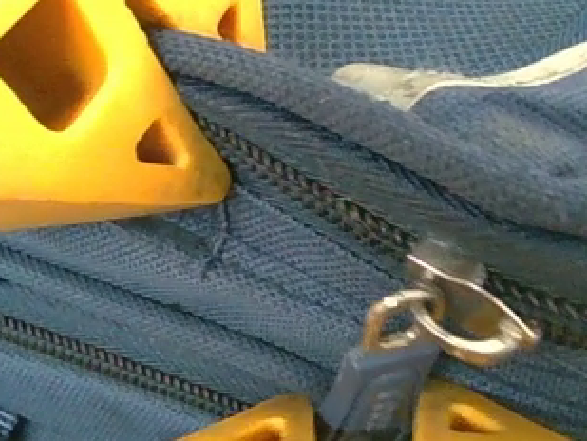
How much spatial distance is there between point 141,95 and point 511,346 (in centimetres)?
4.7

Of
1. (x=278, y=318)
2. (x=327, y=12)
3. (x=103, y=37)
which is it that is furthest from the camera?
(x=327, y=12)

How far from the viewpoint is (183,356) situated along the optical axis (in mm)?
106

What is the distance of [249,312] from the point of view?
0.312ft

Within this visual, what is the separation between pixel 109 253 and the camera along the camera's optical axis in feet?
0.32

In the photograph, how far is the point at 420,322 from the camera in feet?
0.27

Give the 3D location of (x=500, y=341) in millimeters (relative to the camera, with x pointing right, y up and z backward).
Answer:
(23, -13, -81)

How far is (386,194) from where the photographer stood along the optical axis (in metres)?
0.08

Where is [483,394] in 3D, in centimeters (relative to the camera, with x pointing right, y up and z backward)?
(2.4, -2.2, -9.5)

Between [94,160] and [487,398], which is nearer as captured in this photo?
[94,160]

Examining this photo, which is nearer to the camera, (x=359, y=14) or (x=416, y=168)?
(x=416, y=168)

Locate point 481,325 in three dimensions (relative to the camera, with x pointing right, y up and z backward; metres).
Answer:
(0.021, -0.011, -0.081)

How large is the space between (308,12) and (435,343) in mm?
68

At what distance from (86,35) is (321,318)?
0.04 m

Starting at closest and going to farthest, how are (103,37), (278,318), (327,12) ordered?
(103,37) < (278,318) < (327,12)

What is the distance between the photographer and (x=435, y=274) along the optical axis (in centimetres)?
7.8

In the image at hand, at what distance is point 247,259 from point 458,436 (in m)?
0.03

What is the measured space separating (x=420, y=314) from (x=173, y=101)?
34 millimetres

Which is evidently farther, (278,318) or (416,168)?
(278,318)

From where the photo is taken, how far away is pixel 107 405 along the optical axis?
0.11 metres

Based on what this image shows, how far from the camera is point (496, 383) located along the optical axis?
3.68 inches

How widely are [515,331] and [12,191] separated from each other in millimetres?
51

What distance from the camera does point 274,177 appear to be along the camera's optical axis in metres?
0.08
